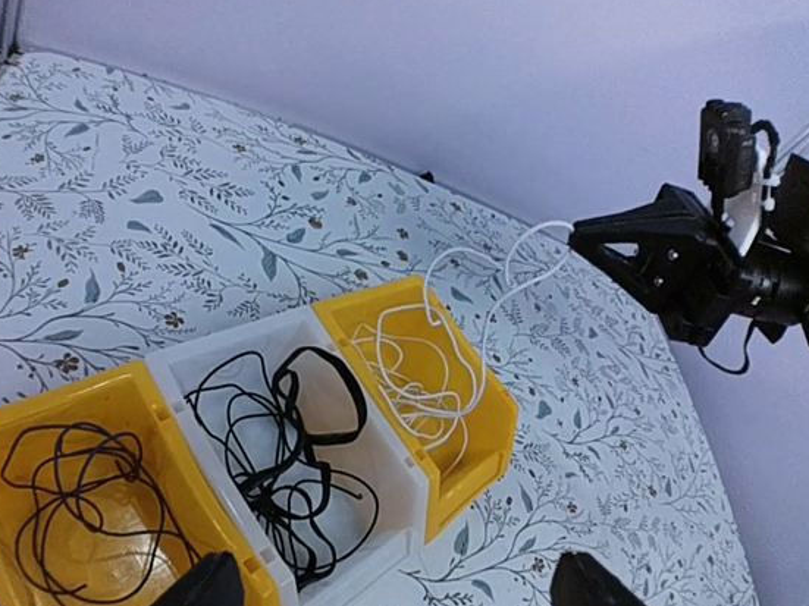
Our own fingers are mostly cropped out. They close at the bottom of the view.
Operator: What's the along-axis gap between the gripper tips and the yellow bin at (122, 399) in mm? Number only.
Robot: 135
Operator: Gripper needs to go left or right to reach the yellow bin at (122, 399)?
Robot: left
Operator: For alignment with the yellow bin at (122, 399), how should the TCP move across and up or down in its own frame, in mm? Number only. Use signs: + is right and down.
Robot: -146, 50
